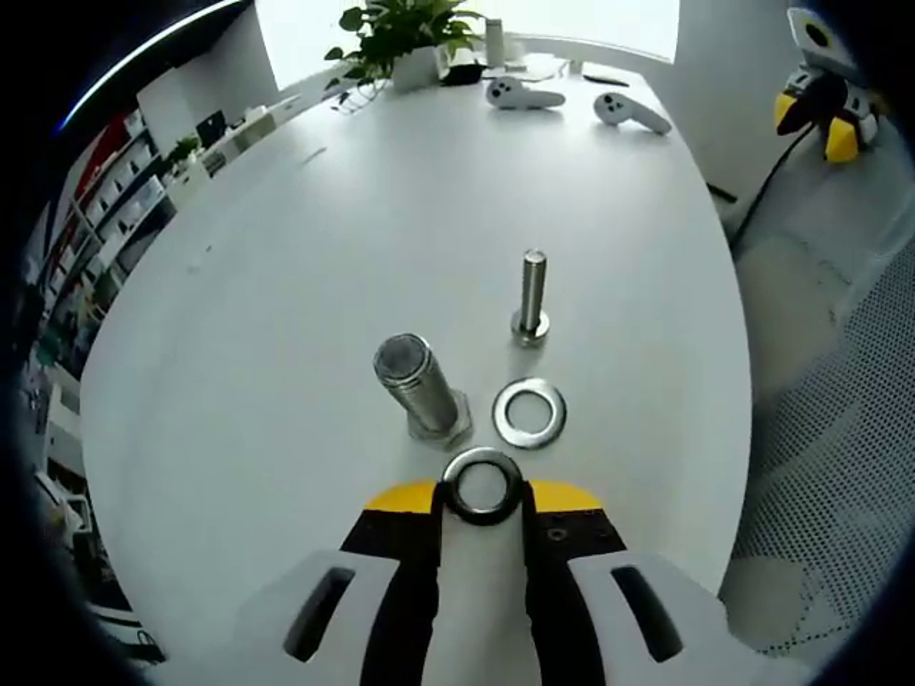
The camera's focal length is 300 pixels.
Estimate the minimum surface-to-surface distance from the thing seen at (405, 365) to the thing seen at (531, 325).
1.6 inches

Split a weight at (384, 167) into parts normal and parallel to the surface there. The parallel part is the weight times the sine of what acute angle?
0°

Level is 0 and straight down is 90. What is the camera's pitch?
58°

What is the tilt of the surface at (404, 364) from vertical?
85°

